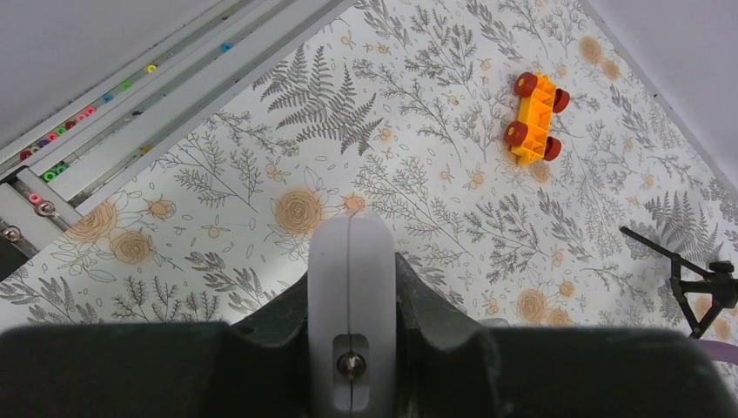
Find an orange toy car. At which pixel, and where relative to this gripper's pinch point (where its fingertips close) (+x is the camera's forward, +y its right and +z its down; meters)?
[533, 117], offset (0.277, 0.189, -0.128)

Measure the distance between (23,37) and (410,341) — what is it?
352mm

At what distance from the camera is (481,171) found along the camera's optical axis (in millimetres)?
422

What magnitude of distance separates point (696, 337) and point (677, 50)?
37.1 centimetres

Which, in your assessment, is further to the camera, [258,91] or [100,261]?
[258,91]

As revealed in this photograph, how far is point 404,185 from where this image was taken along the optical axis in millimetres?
390

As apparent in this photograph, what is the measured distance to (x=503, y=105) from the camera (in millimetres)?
443

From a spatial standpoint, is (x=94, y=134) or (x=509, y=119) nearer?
(x=94, y=134)

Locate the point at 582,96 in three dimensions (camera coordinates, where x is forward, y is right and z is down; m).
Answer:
(0.485, 0.277, -0.153)

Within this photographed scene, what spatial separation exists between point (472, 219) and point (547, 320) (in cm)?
14.7

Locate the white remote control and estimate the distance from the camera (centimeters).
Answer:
[348,287], 7.4 centimeters

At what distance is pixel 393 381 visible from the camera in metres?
0.08

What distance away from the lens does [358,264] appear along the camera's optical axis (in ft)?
0.24

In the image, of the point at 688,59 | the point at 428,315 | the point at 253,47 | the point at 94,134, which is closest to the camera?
the point at 428,315

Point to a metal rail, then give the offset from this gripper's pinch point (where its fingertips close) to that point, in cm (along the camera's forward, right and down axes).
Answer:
(130, 104), offset (18.7, -21.6, -11.7)

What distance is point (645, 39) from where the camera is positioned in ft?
1.68

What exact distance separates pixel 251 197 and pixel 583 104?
0.43 meters

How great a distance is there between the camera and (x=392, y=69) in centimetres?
40.4

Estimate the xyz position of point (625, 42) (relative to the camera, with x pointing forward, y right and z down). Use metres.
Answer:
(0.521, 0.359, -0.241)

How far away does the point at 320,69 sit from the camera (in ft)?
1.25
